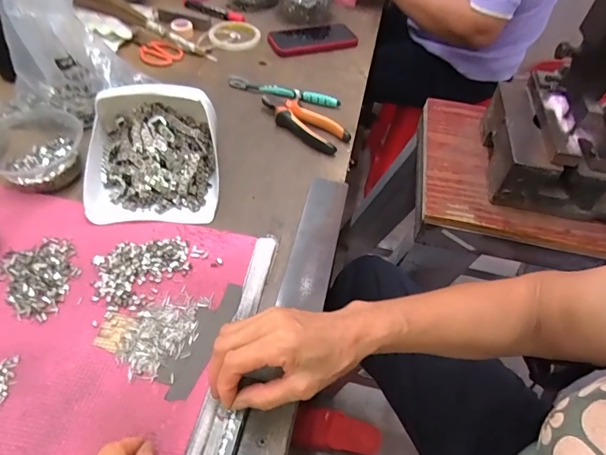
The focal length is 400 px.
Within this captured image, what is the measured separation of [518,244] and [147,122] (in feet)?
1.726

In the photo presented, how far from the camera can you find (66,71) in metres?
0.502

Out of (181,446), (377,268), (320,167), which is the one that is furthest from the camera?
(377,268)

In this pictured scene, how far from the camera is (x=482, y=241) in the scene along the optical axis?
582 mm

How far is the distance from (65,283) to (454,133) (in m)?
0.615

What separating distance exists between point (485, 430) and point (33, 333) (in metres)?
0.519

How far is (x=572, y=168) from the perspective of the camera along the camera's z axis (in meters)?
0.527

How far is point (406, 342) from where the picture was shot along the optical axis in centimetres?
35.5

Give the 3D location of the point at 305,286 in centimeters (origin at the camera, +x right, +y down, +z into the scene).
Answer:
(0.3, 6.4, 43.5)

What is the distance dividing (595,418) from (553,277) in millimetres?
151

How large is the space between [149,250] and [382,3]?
2.808 ft

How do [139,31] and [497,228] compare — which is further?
[139,31]

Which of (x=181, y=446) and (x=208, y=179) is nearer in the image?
(x=181, y=446)

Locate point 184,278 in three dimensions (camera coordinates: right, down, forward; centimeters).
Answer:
(-12.5, 5.4, 42.3)

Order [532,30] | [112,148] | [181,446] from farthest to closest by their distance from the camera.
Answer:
1. [532,30]
2. [112,148]
3. [181,446]

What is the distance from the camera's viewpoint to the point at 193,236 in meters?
0.457

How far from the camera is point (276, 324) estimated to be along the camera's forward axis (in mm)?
311

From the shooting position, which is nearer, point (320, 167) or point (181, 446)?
point (181, 446)

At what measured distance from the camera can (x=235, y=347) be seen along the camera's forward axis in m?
0.312

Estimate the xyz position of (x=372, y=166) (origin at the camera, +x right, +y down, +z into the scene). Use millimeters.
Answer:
(256, -227, 1493)

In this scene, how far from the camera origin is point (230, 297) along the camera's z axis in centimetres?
41.4

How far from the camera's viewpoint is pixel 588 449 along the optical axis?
0.262 meters

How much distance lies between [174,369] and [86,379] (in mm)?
75
